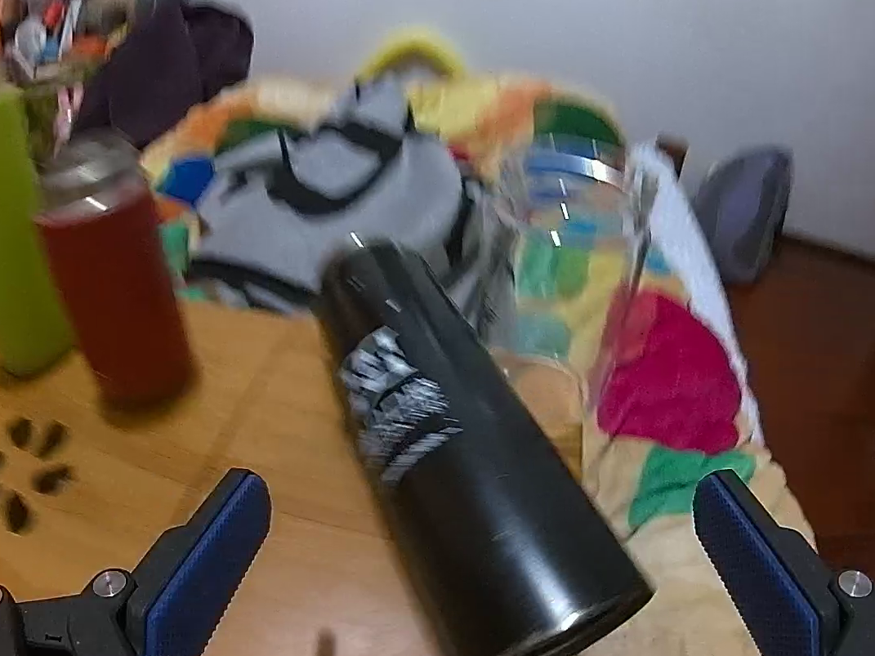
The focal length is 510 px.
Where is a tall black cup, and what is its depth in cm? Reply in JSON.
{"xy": [519, 572], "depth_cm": 11.8}
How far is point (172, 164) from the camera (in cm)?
62.0
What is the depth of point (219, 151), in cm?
66.3
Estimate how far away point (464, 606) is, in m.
0.12
